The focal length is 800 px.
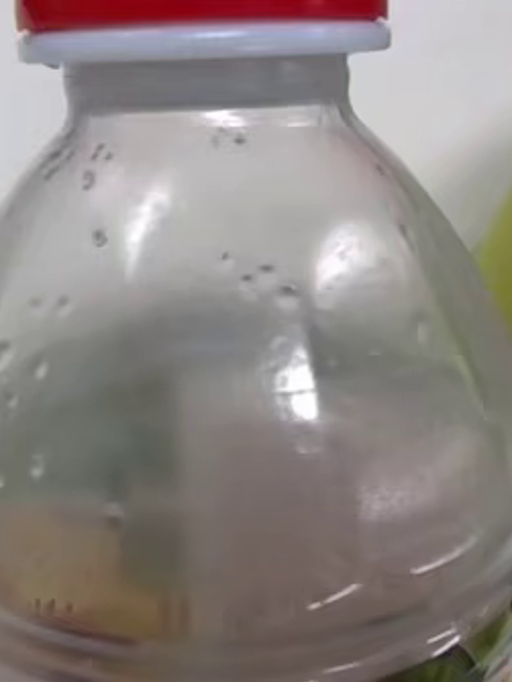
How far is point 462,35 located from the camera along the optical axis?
54.5 centimetres

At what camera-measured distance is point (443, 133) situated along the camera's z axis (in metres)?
0.515

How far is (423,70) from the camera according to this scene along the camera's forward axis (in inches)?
20.96

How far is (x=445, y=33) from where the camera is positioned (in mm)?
545

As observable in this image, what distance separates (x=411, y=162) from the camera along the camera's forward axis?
50.6cm
